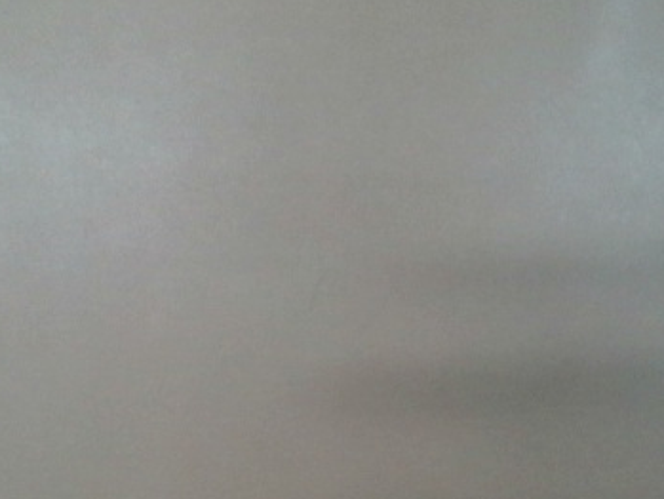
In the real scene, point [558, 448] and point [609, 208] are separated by 190mm, point to point.
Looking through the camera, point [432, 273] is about 577mm away.
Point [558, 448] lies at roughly 591mm from the camera.
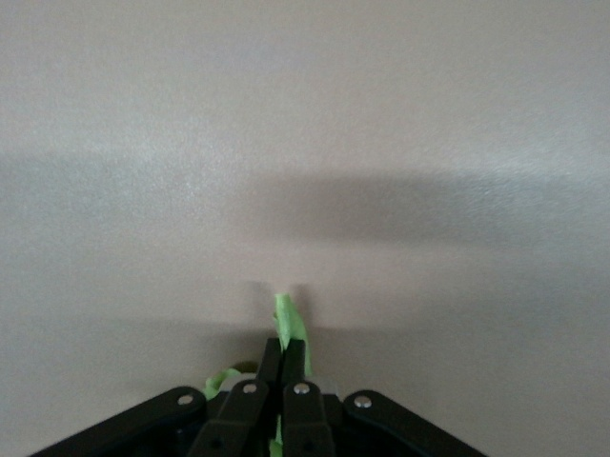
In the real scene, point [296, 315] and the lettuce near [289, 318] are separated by 5mm, point to point.
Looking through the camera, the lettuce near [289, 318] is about 158mm away.
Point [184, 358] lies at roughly 169mm from the camera.
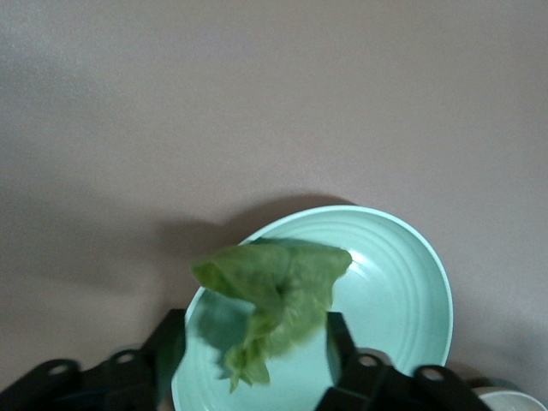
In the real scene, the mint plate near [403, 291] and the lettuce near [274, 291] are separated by 112mm, point to point.
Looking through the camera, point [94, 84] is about 170mm away.
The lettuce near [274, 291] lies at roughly 171mm from the camera.
